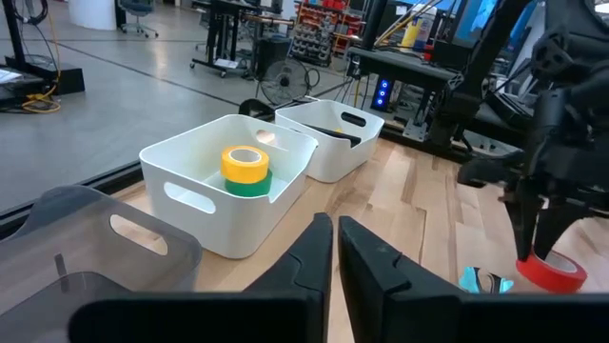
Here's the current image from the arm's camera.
In image terms, which way, right or left, should the gripper shift to go from the yellow roll at pixel (244,167) over to the red roll at pixel (557,274)?
right
With columns numbered from the right edge, is the column shift that would bring the red roll at pixel (557,274) to the centre positive or negative?
positive
